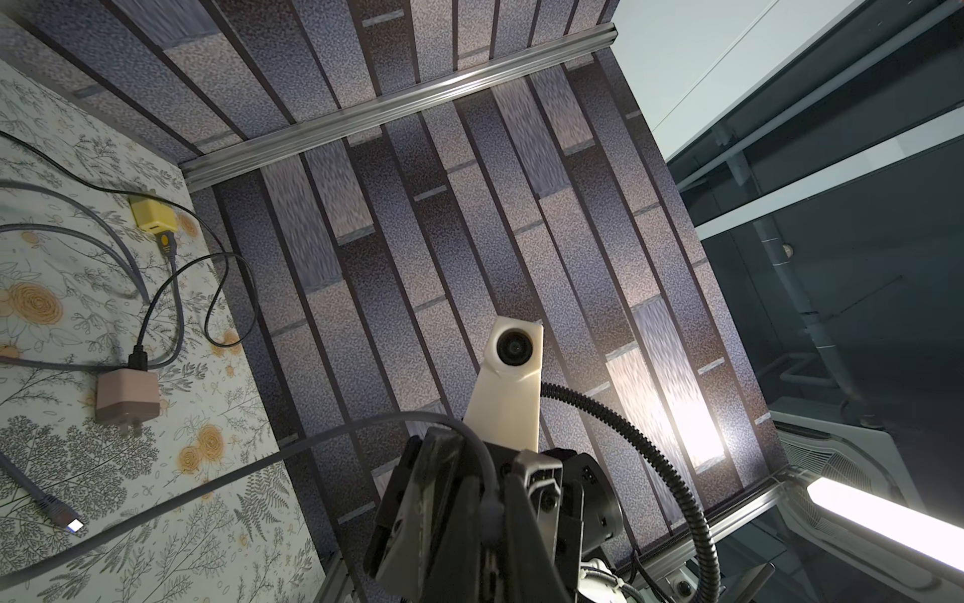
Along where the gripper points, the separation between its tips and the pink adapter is 19.0 centimeters.
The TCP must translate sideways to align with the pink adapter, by 34.7 centimeters to the left.
